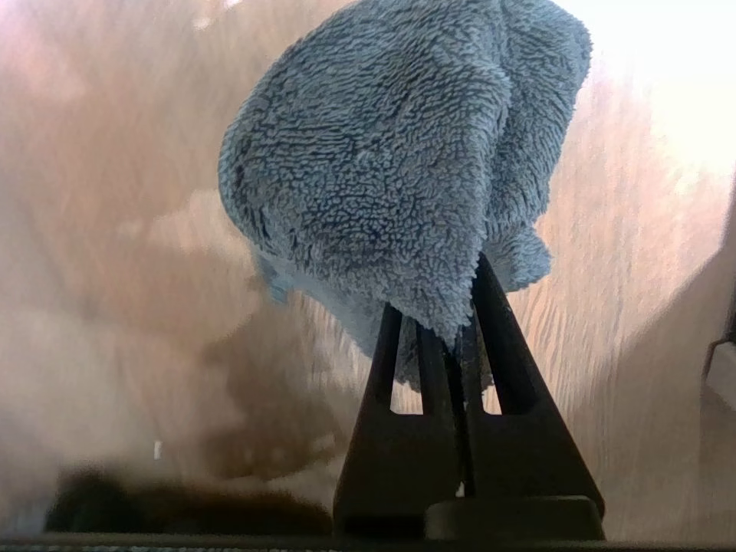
Prompt: What's the camera depth reading for the spot at pixel x=156, y=267? Give it in mm. Roughly is fine. Leave out the unit.
Response: 421

Prompt: what depth is the spot at pixel x=273, y=517 at
Give it in mm. Roughly is fine. Leave out the unit.
Response: 587

Prompt: Let me know the depth of the spot at pixel x=609, y=360. Give it in mm. Roughly is fine. Leave out the unit.
Response: 520

Prompt: I want to know how far the spot at pixel x=40, y=199 is from the camera. Give it in mm. Roughly is fine. Leave out the unit.
Response: 386

Prompt: Distance from the spot at pixel x=57, y=199 to the spot at pixel x=14, y=175? Give it in mm. Roughly is fine. Leave out the unit.
Response: 30

